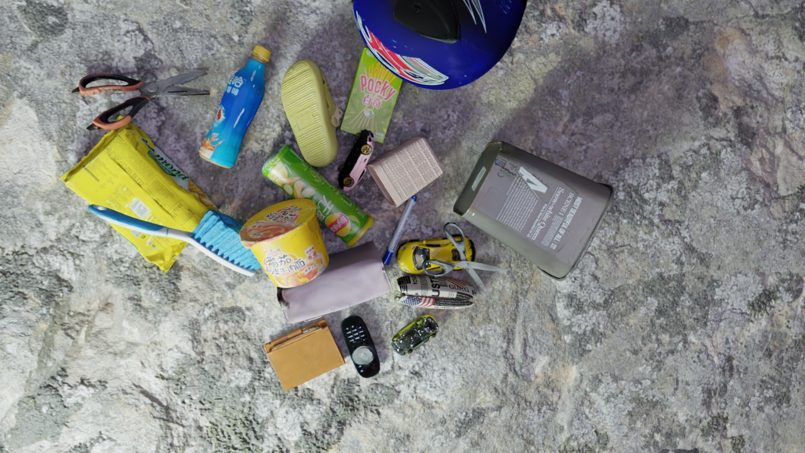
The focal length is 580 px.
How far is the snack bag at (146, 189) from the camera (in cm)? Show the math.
Endpoints: (87, 153), (186, 245)
Real size ≈ 23.7 cm
Size in pixels = √((186 − 87)² + (245 − 153)²) = 135 px
Depth = focal length × real size ÷ size in pixels = 580 × 23.7 ÷ 135 = 101.8 cm
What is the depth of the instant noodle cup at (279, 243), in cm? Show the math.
Endpoints: (273, 204), (294, 287)
Real size ≈ 14.9 cm
Size in pixels = √((294 − 273)² + (287 − 204)²) = 86 px
Depth = focal length × real size ÷ size in pixels = 580 × 14.9 ÷ 86 = 100.5 cm
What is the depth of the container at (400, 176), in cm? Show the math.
Endpoints: (379, 188), (434, 153)
Real size ≈ 12.1 cm
Size in pixels = √((434 − 379)² + (188 − 153)²) = 65 px
Depth = focal length × real size ÷ size in pixels = 580 × 12.1 ÷ 65 = 108.0 cm
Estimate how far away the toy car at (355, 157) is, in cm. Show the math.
Endpoints: (372, 132), (342, 189)
Real size ≈ 11.8 cm
Size in pixels = √((372 − 342)² + (189 − 132)²) = 64 px
Depth = focal length × real size ÷ size in pixels = 580 × 11.8 ÷ 64 = 106.9 cm
